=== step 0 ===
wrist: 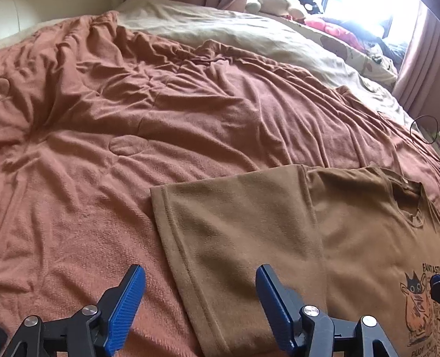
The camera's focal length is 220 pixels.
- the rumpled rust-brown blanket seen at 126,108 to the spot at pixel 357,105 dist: 57 cm.
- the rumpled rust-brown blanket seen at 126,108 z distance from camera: 31 cm.
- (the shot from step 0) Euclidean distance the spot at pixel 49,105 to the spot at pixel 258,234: 39 cm.
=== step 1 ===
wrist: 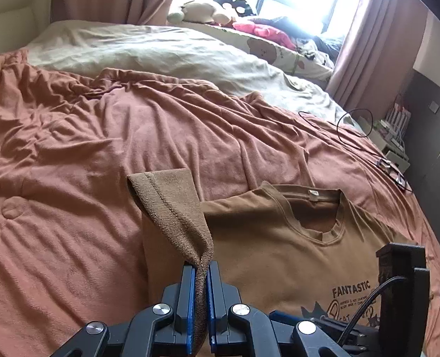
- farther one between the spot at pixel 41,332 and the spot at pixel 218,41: The spot at pixel 218,41.
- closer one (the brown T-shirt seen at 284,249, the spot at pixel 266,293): The spot at pixel 266,293.
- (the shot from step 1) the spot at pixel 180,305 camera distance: 7 cm.
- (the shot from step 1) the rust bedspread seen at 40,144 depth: 28 cm.
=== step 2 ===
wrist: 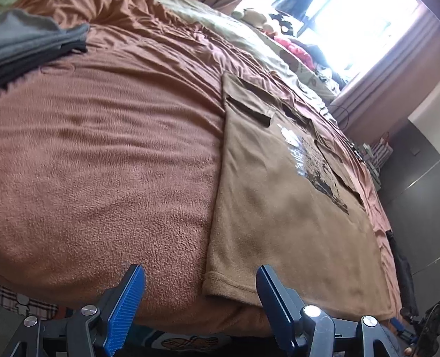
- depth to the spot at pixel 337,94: 161 cm.
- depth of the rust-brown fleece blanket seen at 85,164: 15 cm.
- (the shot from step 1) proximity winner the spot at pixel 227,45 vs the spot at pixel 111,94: The spot at pixel 111,94.
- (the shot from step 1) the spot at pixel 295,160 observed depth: 40 cm.
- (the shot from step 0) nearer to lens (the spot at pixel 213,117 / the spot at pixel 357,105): The spot at pixel 213,117.
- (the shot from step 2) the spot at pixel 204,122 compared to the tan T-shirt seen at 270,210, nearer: The tan T-shirt seen at 270,210.
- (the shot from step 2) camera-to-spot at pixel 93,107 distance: 20 cm.
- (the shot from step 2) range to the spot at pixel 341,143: 85 cm.
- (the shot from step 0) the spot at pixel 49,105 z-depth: 27 cm.
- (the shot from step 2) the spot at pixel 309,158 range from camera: 47 cm.
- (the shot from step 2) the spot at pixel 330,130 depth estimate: 85 cm.
